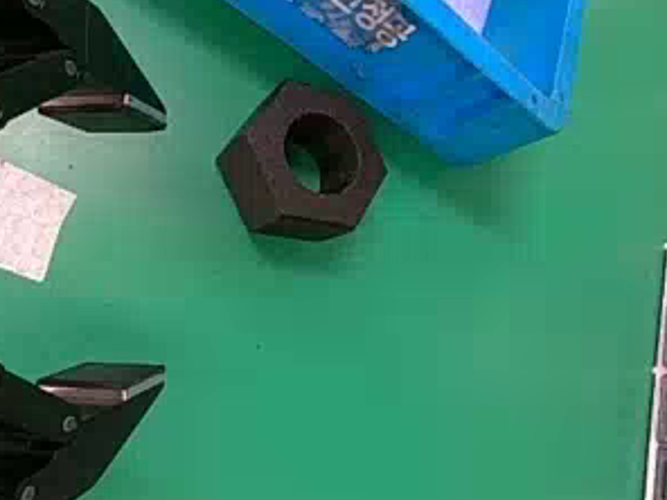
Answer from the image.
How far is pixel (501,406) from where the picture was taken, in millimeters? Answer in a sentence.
Pixel (501,406) appears at a camera distance of 401 millimeters.
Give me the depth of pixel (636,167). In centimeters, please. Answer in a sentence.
Looking through the camera, pixel (636,167) is about 56.8 centimeters away.
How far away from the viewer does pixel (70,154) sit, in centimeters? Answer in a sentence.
In this image, the depth of pixel (70,154) is roughly 27.1 centimeters.
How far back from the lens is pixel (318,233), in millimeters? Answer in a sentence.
Pixel (318,233) lies at roughly 307 millimeters from the camera.
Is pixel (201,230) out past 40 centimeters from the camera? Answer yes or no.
no
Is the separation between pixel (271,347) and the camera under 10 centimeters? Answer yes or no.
no
